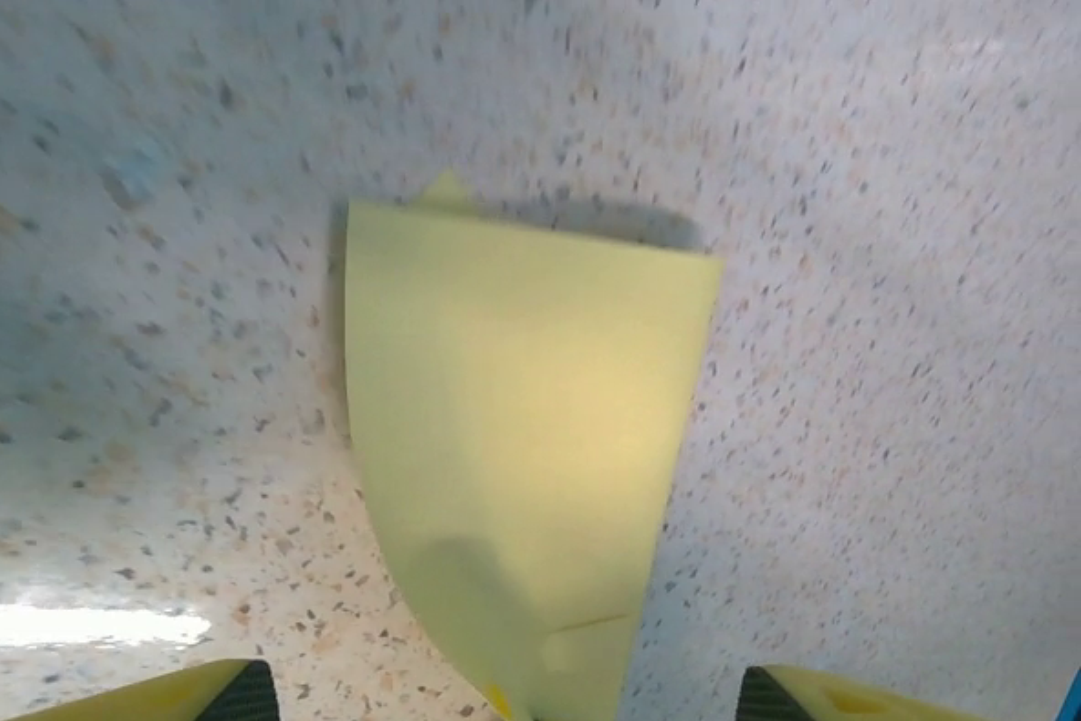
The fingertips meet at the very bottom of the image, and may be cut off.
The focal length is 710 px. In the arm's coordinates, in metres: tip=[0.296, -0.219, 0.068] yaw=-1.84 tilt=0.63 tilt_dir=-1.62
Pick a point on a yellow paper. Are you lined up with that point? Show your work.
Yellow paper: pixel (523, 362)
Spot straight below the gripper: (326, 521)
Error right in the picture ≈ 0.044 m
Error up in the picture ≈ 0.027 m
Picture right, in the arm's axes = (cos(yaw), sin(yaw)) = (cos(-1.84), sin(-1.84)) = (-0.266, -0.964)
Picture up, in the arm's axes = (-sin(yaw), cos(yaw)) = (0.964, -0.266)
Move = error right * picture right + error up * picture up = 0.044 * (-0.266, -0.964) + 0.027 * (0.964, -0.266) = (0.014, -0.050) m
Goal = tip + move = (0.296, -0.219) + (0.014, -0.050) = (0.310, -0.269) m
Length of the move = sqrt(0.014^2 + (-0.050)^2) = 0.052 m
Lined up (within 0.02 m)? 0.052 >= 0.02, so no
